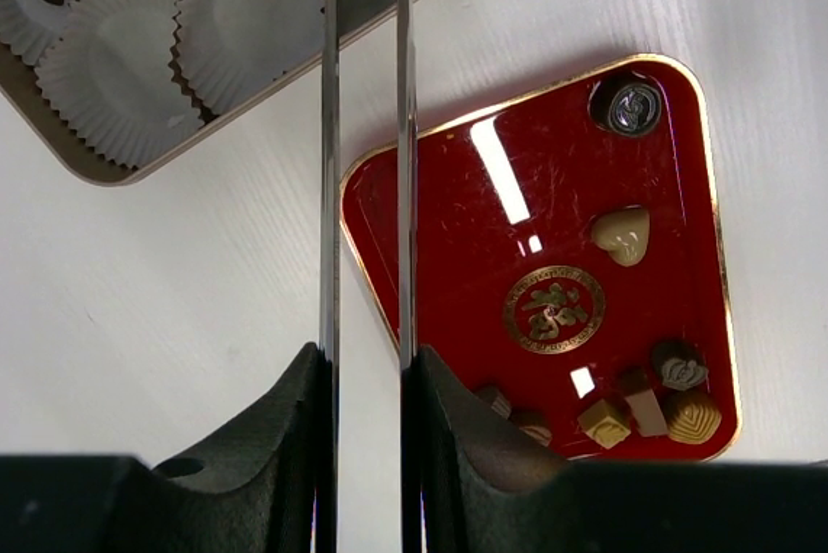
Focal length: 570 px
If the tan heart were knocked straight sideways toward the farther of the photo's left and right edges, which edge would it head for, left or right?
left
Where, right or left, would the tan heart be in a top-bottom flipped copy of the picture?
right
The golden tin at pixel <105, 173> would linger in the frame longest under a pan in which direction, left or right?
left
